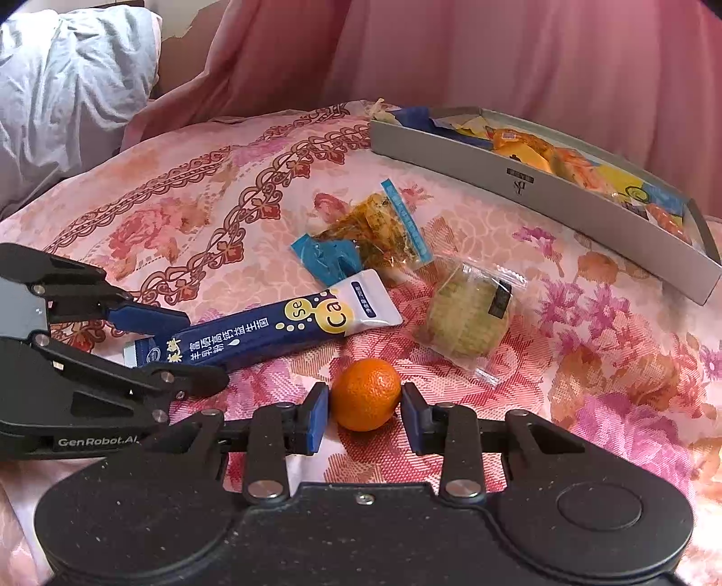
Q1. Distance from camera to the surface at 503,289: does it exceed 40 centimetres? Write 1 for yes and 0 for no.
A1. 0

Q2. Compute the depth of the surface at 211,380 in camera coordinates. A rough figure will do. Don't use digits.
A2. Seventeen centimetres

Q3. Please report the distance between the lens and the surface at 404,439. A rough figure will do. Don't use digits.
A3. Sixteen centimetres

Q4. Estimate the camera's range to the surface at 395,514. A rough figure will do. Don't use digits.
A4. Five centimetres

